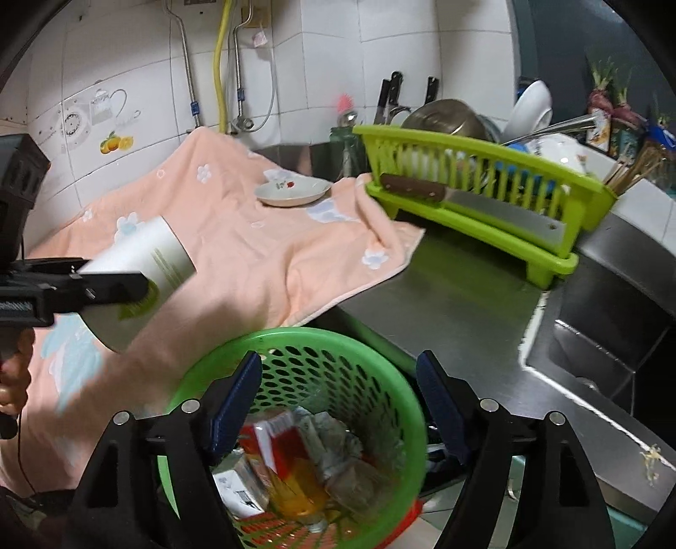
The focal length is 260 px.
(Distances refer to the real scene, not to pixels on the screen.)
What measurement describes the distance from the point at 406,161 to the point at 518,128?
203mm

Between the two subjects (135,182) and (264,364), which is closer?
(264,364)

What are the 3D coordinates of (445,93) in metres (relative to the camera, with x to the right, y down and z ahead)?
(0.284, -0.506, 0.495)

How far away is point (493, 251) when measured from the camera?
37.9cm

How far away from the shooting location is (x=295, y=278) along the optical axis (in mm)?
335

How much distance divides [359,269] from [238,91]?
2.098ft

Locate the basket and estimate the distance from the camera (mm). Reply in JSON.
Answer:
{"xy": [330, 338], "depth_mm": 301}

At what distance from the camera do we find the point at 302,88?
0.559m

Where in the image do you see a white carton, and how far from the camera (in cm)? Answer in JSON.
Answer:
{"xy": [239, 490], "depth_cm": 20.3}

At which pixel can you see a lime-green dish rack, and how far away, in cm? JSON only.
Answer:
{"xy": [478, 203], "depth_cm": 30.5}

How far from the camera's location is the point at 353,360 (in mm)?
291

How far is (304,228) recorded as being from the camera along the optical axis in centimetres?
45.6

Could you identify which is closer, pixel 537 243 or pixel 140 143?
pixel 537 243

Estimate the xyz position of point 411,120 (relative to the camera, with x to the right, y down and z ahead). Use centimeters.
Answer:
(14.5, -32.1, 41.3)

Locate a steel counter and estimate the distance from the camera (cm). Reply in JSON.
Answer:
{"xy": [465, 296], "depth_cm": 30.0}

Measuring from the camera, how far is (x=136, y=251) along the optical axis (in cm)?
12.8

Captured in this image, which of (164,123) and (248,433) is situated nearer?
(248,433)

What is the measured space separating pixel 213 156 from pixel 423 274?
566 millimetres

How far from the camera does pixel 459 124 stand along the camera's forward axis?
33.0 centimetres

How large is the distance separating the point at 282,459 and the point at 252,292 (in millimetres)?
200

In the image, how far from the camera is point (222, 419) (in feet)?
0.229
